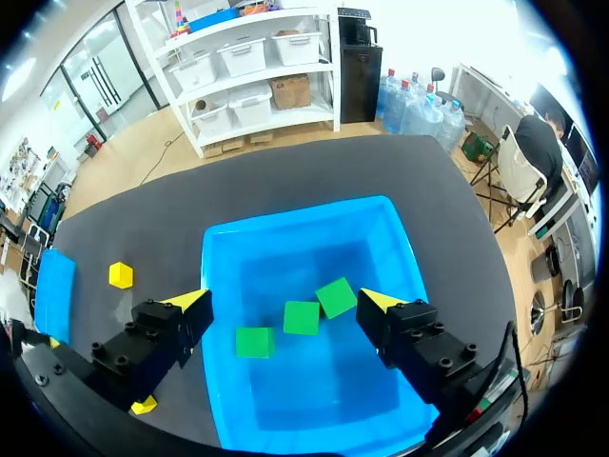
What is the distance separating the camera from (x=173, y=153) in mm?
1575

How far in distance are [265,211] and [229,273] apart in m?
0.099

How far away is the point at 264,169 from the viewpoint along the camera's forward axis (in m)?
0.297

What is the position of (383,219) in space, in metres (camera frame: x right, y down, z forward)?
(0.080, -0.003, 0.164)

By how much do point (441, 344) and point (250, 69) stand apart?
137.8 cm

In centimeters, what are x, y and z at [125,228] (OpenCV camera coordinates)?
(-31.6, 1.2, 28.3)

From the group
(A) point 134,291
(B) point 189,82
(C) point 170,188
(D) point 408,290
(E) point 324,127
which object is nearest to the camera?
(D) point 408,290

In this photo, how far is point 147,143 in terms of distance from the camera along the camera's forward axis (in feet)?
6.026

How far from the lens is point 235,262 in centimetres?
20.7

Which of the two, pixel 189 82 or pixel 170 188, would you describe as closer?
pixel 170 188

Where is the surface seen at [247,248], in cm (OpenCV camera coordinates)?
(-4.4, 2.5, 19.2)

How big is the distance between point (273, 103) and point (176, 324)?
162.0 centimetres

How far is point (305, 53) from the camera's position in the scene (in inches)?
35.27

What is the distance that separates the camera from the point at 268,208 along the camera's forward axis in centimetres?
26.0

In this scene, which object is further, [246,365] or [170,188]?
[170,188]

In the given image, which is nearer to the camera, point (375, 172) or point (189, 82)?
point (375, 172)

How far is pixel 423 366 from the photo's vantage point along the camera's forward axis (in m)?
0.042

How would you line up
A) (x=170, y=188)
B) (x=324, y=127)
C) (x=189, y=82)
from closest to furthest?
(x=170, y=188) < (x=189, y=82) < (x=324, y=127)

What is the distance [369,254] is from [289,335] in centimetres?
11.8

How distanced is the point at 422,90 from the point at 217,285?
1.676 metres

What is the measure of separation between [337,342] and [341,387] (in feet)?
0.172

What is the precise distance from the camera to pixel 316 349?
0.169 meters

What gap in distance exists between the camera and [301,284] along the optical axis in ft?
0.661
